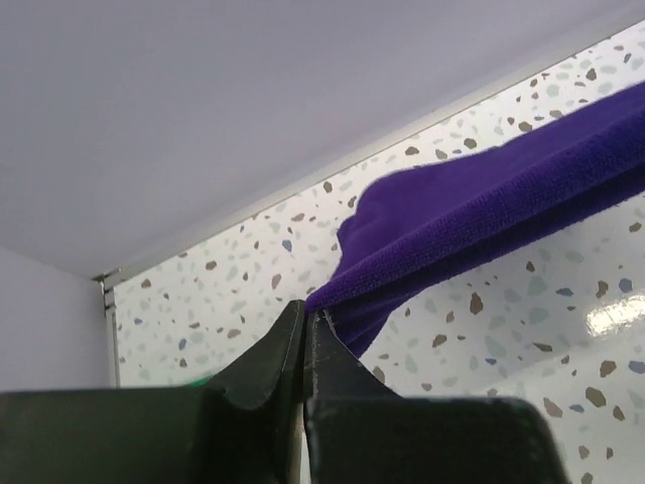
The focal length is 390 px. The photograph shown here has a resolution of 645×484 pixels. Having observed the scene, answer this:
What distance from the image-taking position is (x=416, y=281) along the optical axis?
0.15m

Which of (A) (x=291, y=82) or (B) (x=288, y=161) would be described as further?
(B) (x=288, y=161)

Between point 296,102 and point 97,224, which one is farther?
point 97,224

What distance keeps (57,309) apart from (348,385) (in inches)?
25.59

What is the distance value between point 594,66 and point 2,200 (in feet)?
2.52

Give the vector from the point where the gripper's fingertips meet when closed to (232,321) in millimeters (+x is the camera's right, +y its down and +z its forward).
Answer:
(-123, 79, 385)

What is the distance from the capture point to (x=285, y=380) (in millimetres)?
79

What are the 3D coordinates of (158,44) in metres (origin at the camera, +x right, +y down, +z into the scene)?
(-0.165, -0.194, 0.377)

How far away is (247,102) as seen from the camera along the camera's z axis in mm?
464

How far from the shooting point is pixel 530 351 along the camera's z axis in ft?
1.33

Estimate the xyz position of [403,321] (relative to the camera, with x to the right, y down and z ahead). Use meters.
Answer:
(0.087, 0.089, 0.461)

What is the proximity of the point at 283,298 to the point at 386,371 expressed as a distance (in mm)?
164

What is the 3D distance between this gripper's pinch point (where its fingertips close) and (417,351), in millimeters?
327

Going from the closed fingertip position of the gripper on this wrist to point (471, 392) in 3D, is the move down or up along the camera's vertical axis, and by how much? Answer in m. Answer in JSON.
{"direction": "down", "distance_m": 0.130}

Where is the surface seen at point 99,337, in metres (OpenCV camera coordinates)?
(-0.368, 0.147, 0.623)

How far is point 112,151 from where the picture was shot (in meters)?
0.46

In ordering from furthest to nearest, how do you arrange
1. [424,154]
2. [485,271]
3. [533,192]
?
[424,154]
[485,271]
[533,192]

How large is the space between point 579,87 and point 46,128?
64.0 cm

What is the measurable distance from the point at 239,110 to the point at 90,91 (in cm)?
15.5

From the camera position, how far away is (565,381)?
15.19 inches

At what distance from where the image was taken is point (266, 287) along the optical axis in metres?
0.54

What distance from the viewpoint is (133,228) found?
584mm

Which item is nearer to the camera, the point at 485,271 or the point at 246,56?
the point at 246,56

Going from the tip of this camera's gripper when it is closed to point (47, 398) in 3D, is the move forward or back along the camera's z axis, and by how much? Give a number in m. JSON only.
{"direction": "back", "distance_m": 0.115}

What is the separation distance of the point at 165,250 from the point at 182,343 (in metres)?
0.16

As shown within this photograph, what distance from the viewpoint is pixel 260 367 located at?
0.280 feet

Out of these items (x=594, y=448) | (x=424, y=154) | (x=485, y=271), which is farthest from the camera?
(x=424, y=154)
